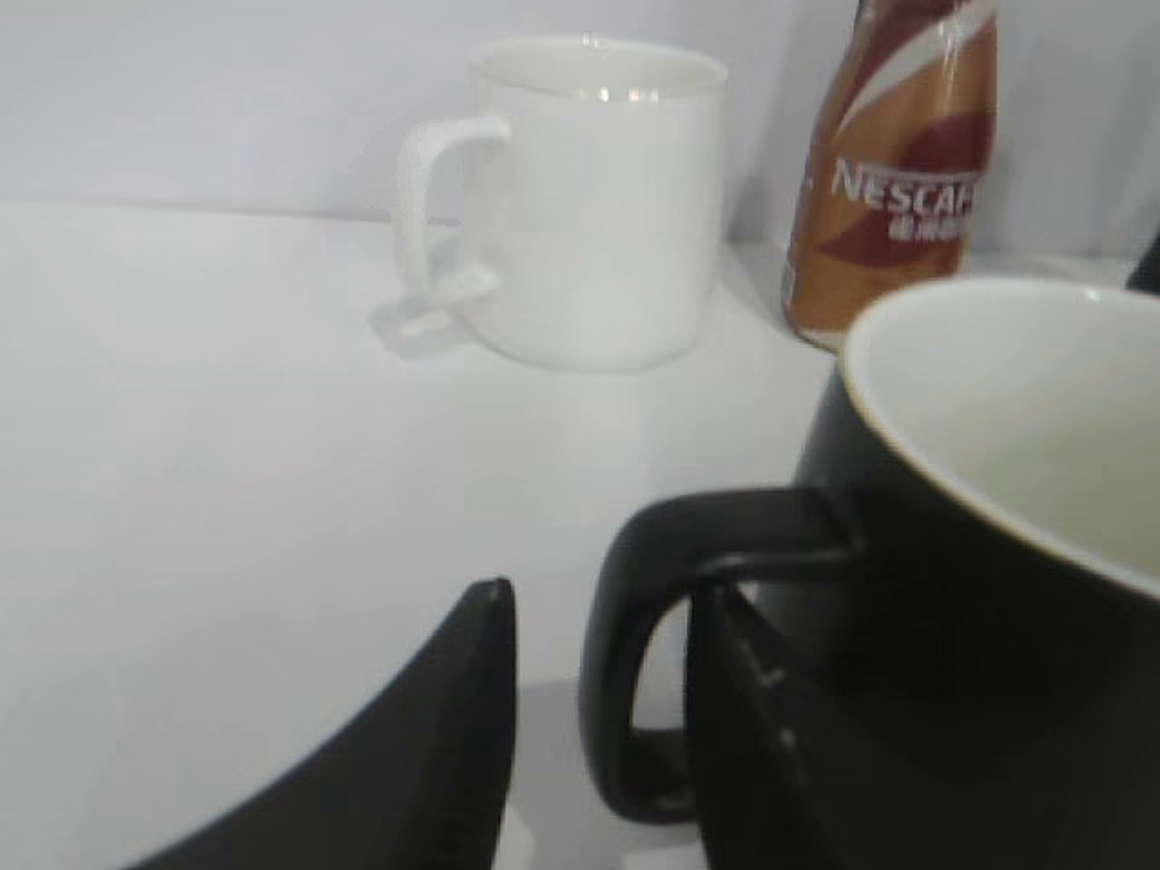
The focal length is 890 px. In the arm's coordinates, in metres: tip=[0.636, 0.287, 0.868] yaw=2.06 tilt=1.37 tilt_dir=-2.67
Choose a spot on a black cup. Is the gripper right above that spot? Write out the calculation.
Black cup: pixel (979, 546)
Going straight down, the gripper lands at: (600, 667)
Gap right in the image ≈ 0.039 m
Gap up in the image ≈ -0.008 m, after correcting for the viewing angle (in raw pixels, the point is above the landing spot)
Image right, in the arm's axes = (cos(yaw), sin(yaw)) = (cos(2.06), sin(2.06)) = (-0.470, 0.883)
Image up, in the arm's axes = (-sin(yaw), cos(yaw)) = (-0.883, -0.470)
Move = gap right * image right + gap up * image up = 0.039 * (-0.470, 0.883) + (-0.008) * (-0.883, -0.470) = (-0.011, 0.038) m
New position = tip + move = (0.636, 0.287) + (-0.011, 0.038) = (0.625, 0.325) m
Length of the move = sqrt((-0.011)^2 + 0.038^2) = 0.040 m
Lined up (within 0.02 m)? 0.040 >= 0.02, so no
